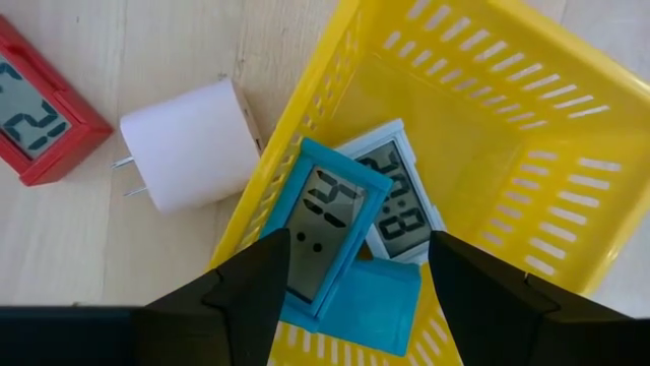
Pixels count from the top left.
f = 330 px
Q: If the white charger tows the red clock seen at (36,112) behind it, which way is the pair heading in the image, right or left?
a: right
b: left
A: a
Q: Reading the photo as a north-up map, which of the pale clock seen at (396,208) or the white charger would you reach first when walking in from its northern edge?
a: the white charger
b: the pale clock
A: a
Q: Sweeping your eyes across the image from left to right, which do you reach first, the blue clock seen at (325,229) or the white charger?
a: the blue clock
b: the white charger
A: b
Q: If my eyes are on the red clock seen at (36,112) and I'm where the camera is, should I glance right or left to spot the blue clock seen at (325,229)?
a: left
b: right
A: b
Q: If the photo is cropped starting at the lower edge, would the blue clock seen at (325,229) be removed before the red clock seen at (36,112)?
a: yes
b: no
A: a
